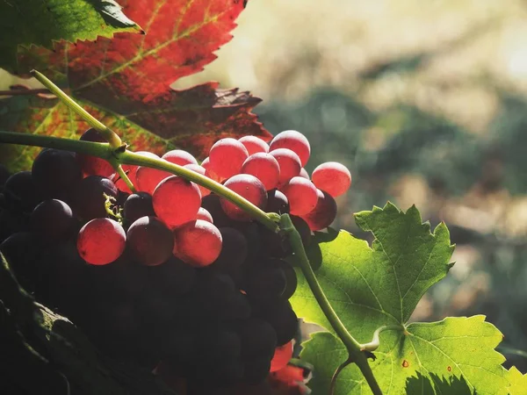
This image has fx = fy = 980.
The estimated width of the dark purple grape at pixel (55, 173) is 1.7 centimeters.
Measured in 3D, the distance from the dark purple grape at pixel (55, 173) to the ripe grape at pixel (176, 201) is 4.0 centimeters.
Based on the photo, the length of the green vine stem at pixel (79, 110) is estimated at 3.7 centimeters.
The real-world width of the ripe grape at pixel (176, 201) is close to 1.6 centimeters.
